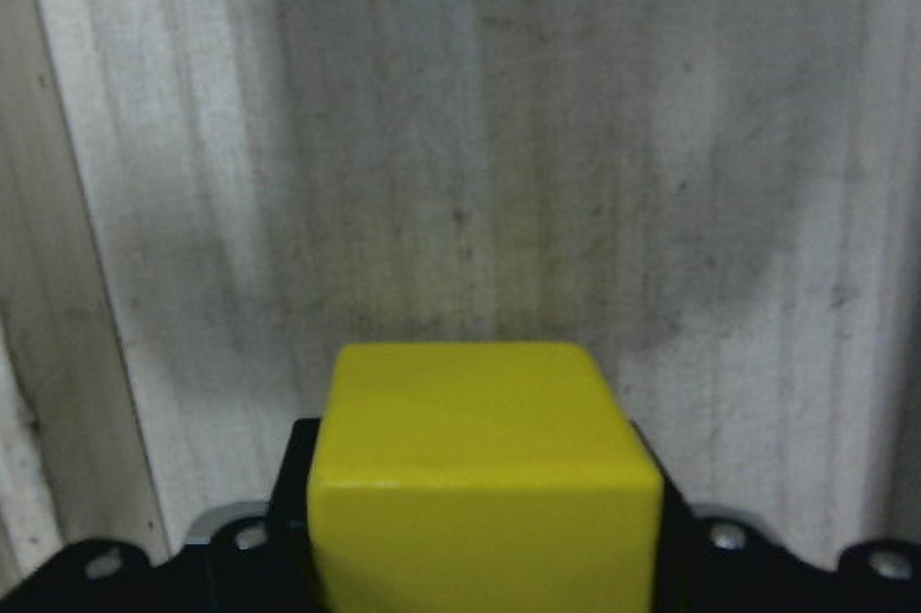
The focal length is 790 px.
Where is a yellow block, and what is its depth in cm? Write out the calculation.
Pixel: (481, 479)
Opposite edges: (310, 477), (661, 477)
Size in pixels = 661 - 310 = 351 px
Actual size ~ 4.9 cm
Distance from the camera = focal length * actual size / size in pixels = 790 * 4.9 / 351 = 11.0 cm
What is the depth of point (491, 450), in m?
0.114
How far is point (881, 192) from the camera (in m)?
0.150
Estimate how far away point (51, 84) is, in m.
0.138
